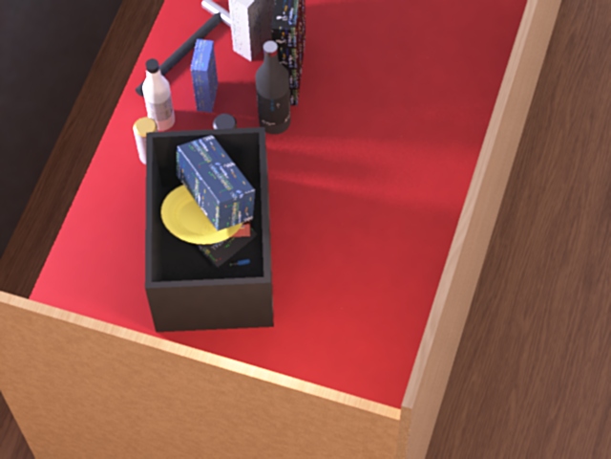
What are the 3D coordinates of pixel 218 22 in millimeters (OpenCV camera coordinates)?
(-214, -507, 3609)

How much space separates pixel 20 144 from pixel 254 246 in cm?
93.3

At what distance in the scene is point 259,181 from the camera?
3.402m

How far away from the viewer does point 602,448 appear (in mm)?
3752

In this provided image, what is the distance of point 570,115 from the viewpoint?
13.883 ft

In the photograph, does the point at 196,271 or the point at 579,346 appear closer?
the point at 196,271

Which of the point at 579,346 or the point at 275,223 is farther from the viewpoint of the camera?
the point at 579,346

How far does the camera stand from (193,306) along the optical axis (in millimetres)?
3126

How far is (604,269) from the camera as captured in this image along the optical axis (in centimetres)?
399.5

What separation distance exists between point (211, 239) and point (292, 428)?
1.535 feet

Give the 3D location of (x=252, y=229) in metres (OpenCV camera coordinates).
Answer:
(-0.117, 0.001, 3.259)

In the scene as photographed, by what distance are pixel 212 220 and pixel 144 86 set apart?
16.44 inches

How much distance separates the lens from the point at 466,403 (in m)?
3.816

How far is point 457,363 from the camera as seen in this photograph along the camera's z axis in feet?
12.692

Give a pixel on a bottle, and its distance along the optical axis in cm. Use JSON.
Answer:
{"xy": [158, 97], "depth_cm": 335.9}

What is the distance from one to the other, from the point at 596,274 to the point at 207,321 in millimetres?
1278

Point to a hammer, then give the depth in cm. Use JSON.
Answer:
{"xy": [191, 41], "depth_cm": 357.3}

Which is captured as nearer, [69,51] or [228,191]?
[228,191]

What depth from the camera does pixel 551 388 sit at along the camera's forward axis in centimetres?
383.2
